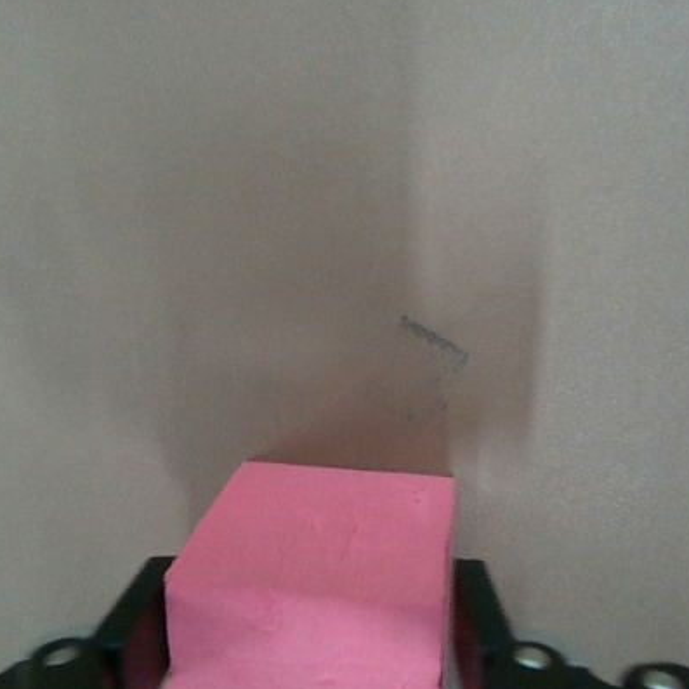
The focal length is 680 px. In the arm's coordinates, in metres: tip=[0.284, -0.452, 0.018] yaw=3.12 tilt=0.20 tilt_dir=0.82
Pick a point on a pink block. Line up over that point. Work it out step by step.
Pink block: at (308, 587)
Going straight down, the gripper lands at: (315, 614)
Error right in the image ≈ 0.004 m
Error up in the image ≈ 0.025 m
Image right, in the arm's axes = (cos(yaw), sin(yaw)) = (cos(3.12), sin(3.12)) = (-1.000, 0.022)
Image up, in the arm's axes = (-sin(yaw), cos(yaw)) = (-0.022, -1.000)
Move = error right × image right + error up × image up = 0.004 × (-1.000, 0.022) + 0.025 × (-0.022, -1.000) = (-0.005, -0.025) m
Target = tip + move = (0.284, -0.452) + (-0.005, -0.025) = (0.279, -0.477) m
Distance to move = √((-0.005)² + (-0.025)²) = 0.025 m
Lined up before the move (within 0.02 m)? 0.025 ≥ 0.02, so no
